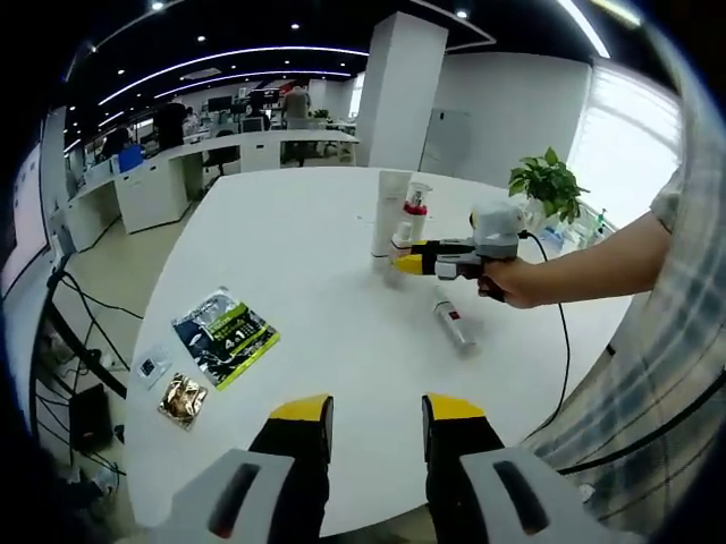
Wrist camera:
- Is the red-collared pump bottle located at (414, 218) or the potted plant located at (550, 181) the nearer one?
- The closer one is the red-collared pump bottle.
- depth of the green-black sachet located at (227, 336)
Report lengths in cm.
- I'd estimate 28.4 centimeters.
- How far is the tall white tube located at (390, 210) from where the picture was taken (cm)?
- The depth is 36.7 centimeters.
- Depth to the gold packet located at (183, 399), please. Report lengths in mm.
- 200 millimeters, roughly.
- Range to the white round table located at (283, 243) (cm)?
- The depth is 47.4 centimeters.
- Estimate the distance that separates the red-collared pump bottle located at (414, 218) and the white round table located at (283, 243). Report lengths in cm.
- Around 27.5 centimeters, point to point.
